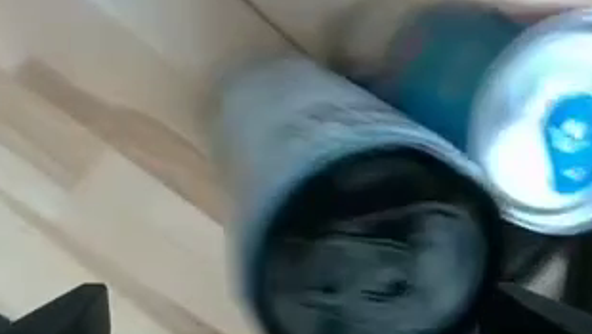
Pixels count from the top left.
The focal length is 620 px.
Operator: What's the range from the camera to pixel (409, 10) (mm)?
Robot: 226 mm
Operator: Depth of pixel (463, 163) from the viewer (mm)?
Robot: 127 mm
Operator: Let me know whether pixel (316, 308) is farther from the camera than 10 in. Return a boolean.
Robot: False
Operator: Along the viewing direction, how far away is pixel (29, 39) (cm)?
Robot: 24.5 cm
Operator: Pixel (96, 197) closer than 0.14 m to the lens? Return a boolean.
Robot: False
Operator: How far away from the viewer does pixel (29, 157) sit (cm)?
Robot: 25.7 cm
